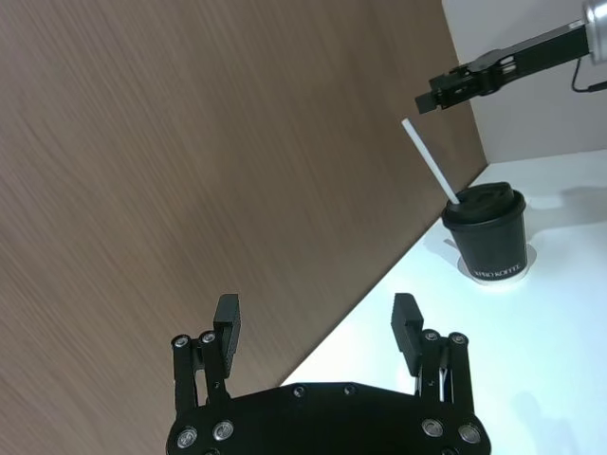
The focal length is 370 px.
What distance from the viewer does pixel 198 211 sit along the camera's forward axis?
0.384 meters

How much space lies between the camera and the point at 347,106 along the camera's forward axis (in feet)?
1.700

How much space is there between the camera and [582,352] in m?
0.321

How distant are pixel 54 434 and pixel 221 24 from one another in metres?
0.418

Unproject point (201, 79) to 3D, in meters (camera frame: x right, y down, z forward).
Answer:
(-0.104, -0.156, 0.384)

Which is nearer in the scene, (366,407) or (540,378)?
(366,407)

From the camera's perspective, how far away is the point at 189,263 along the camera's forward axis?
1.240 ft

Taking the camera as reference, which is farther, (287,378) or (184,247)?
(287,378)

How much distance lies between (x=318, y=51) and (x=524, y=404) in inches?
17.59

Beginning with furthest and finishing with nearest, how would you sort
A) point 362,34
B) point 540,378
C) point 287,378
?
point 362,34
point 287,378
point 540,378

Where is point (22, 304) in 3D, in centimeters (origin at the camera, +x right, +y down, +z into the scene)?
(-22.1, 5.9, 29.2)

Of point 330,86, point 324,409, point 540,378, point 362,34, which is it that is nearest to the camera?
point 324,409

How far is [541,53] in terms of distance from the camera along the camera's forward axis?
1.093ft

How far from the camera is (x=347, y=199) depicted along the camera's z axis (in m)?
0.520

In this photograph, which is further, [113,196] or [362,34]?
[362,34]

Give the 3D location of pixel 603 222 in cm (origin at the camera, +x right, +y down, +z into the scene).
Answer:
(36.8, -0.9, 45.2)

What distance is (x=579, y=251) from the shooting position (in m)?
0.426

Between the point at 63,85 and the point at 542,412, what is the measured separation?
1.544ft

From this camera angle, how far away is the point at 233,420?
0.117 m

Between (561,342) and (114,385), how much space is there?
16.05 inches

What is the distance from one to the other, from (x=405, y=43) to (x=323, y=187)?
0.986 feet

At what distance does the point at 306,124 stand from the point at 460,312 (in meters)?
0.292

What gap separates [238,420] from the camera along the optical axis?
117 mm
